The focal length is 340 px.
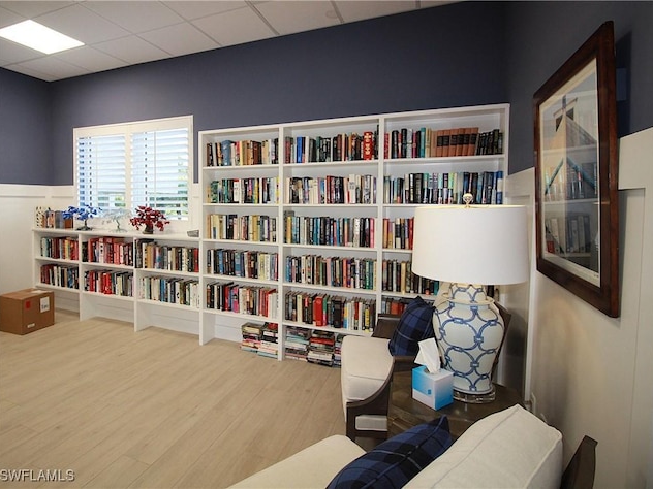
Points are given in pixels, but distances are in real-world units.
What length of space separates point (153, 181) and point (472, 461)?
153 inches

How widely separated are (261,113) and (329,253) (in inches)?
57.1

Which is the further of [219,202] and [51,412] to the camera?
[219,202]

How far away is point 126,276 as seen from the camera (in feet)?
12.0

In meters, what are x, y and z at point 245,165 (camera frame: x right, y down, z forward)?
(-0.72, -0.70, 3.01)

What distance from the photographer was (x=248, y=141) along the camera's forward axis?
3.00m

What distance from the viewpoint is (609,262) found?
2.88 feet

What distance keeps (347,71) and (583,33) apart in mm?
2008

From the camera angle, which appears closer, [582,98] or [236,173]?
[582,98]

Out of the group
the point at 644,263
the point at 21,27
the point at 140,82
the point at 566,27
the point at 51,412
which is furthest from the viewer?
the point at 140,82

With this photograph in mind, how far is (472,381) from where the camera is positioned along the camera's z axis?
1.31 m

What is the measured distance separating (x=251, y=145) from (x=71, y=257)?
8.57 ft

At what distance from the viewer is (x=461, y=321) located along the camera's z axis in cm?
125

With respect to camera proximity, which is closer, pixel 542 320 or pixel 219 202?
pixel 542 320

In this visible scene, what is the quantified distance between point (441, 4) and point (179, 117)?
262cm

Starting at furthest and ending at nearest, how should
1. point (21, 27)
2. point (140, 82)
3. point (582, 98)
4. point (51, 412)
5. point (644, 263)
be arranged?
point (140, 82)
point (21, 27)
point (51, 412)
point (582, 98)
point (644, 263)

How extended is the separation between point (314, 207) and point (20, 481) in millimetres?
2432

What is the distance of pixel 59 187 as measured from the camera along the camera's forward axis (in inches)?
165

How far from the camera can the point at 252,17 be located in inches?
108

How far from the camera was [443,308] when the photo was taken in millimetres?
1341

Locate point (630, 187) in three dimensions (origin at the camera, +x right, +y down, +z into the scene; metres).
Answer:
(0.72, -0.14, 0.80)

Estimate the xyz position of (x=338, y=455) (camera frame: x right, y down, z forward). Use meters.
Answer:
(0.04, 0.73, 1.17)

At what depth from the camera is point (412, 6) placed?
2604 mm
